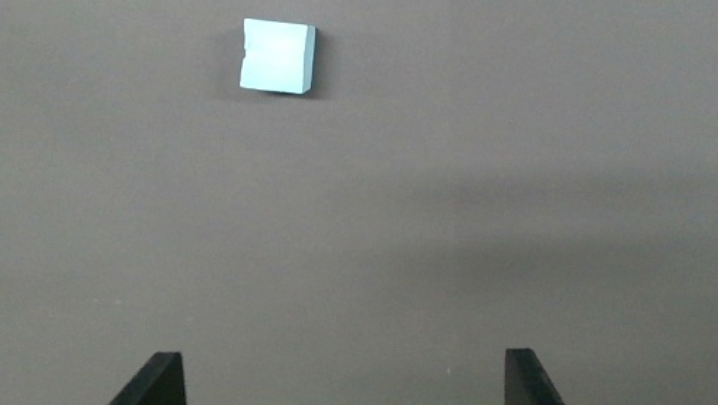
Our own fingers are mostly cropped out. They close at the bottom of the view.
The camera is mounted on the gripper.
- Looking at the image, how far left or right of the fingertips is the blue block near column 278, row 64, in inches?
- 3.4 in to the left
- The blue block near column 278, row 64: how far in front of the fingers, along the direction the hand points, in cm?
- 35.8 cm
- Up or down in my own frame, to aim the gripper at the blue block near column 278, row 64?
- up
